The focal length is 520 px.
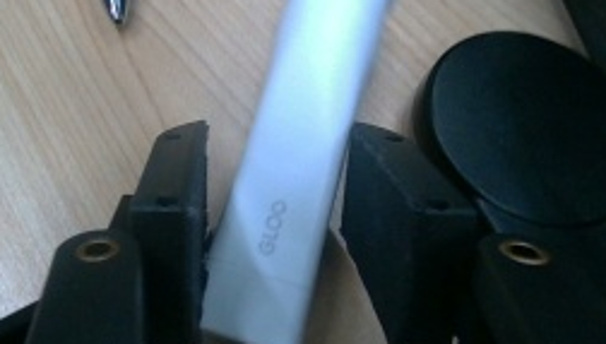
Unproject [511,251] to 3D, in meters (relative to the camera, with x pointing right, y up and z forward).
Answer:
(0.027, -0.010, 0.073)

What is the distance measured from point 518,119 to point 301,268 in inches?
2.44

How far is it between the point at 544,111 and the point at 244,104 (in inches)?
2.64

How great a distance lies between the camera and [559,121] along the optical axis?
12.2cm

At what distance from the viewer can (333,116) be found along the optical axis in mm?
98

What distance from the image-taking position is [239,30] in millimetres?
137

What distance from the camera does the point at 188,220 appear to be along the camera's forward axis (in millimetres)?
69

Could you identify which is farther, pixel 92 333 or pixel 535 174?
pixel 535 174

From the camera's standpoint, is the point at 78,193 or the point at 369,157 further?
the point at 78,193

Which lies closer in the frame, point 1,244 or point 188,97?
point 1,244

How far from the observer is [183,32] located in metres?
0.133

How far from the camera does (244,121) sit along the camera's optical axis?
4.96 inches

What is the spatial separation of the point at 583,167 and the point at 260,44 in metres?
0.078

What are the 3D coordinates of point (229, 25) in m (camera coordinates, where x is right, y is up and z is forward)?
(-0.020, 0.039, 0.137)

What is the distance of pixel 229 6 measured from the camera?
0.458 feet

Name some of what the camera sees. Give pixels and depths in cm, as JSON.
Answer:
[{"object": "silver-white glue stick", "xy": [311, 131], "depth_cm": 9.6}, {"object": "black round disc", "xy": [525, 126], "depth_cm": 12.0}]

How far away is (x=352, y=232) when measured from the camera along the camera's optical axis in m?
0.097

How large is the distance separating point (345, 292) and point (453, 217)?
0.046 metres
